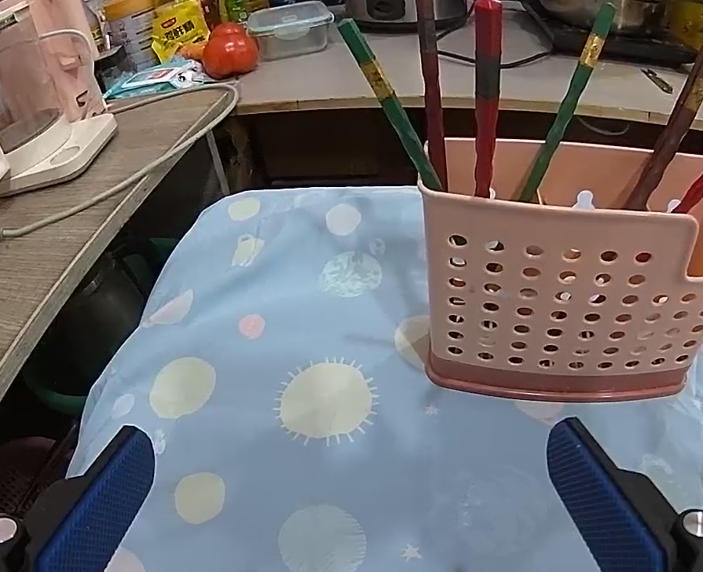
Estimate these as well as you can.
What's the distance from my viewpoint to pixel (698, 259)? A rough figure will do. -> roughly 25cm
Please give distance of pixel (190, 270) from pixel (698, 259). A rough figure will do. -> roughly 40cm
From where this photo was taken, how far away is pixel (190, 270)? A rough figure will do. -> roughly 42cm
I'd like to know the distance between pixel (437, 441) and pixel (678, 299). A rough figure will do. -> roughly 16cm
